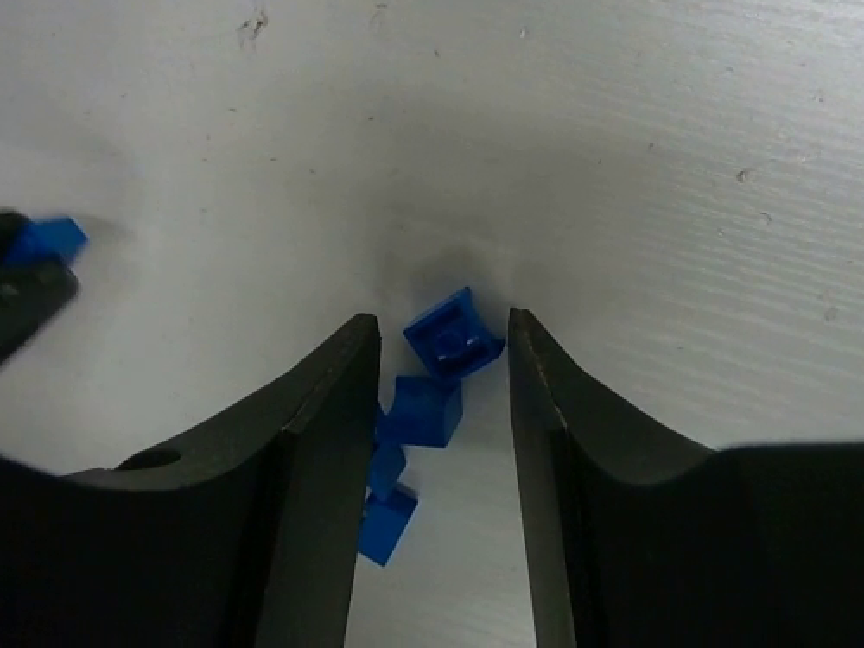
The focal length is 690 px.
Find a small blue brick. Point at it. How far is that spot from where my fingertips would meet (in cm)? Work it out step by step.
Where the fingertips would meet: at (442, 326), depth ≈ 14.9 cm
Small blue brick: at (450, 337), depth ≈ 15.0 cm
Ahead = object depth - fingertip depth = 15.0 - 14.9 = 0.1 cm
Right of the fingertips ≈ 0.2 cm
Down from the fingertips ≈ 0.3 cm
Distance = sqrt(ahead^2 + right^2 + down^2) = sqrt(0.1^2 + 0.2^2 + 0.3^2) = 0.4 cm
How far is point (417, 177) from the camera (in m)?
0.151
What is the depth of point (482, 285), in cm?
15.2
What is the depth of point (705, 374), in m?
0.145
